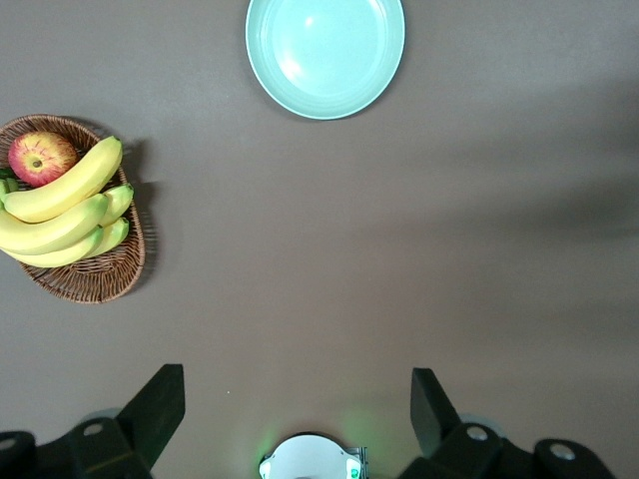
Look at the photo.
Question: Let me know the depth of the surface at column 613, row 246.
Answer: about 58.3cm

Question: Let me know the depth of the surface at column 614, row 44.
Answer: about 49.8cm

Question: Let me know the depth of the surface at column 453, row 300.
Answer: about 61.6cm

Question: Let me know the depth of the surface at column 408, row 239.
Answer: about 58.4cm

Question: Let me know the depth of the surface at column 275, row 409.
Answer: about 69.2cm

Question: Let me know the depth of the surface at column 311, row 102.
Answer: about 51.5cm

